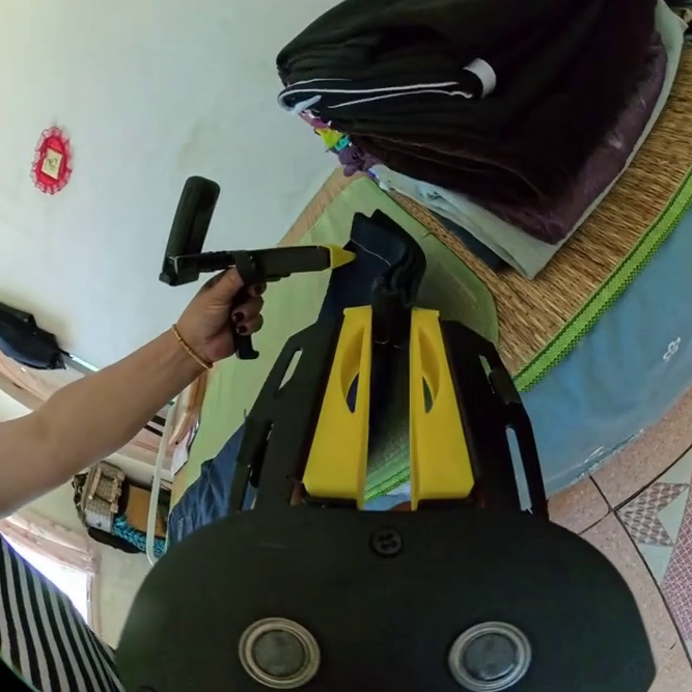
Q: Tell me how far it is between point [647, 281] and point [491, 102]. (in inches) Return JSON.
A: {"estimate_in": 9.0}
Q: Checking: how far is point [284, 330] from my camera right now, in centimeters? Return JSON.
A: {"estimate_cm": 90.9}
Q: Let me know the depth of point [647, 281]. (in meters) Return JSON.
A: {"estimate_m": 0.178}
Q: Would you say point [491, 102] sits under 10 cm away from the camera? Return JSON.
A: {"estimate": false}
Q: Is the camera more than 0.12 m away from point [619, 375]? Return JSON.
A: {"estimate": true}
